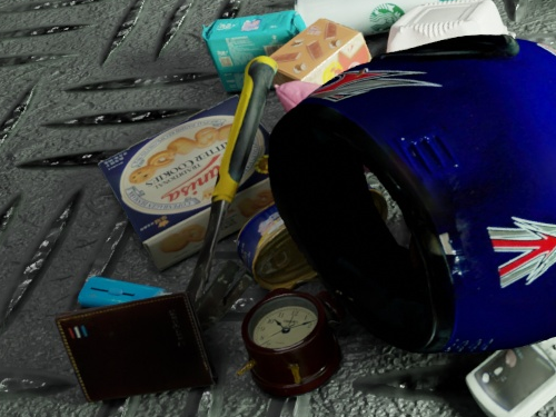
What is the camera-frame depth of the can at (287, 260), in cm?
99.0
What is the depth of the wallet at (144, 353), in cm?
90.0
